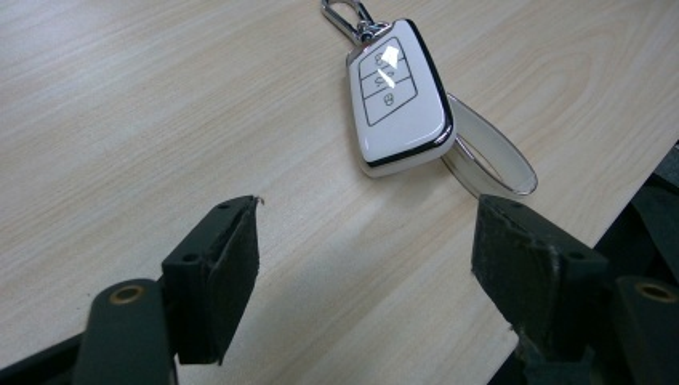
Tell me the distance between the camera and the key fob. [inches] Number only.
5.5

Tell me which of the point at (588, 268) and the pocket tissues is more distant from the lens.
no pocket tissues in view

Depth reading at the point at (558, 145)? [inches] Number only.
6.6

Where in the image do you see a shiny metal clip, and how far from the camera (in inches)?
(345, 18), 7.5 inches

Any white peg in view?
no

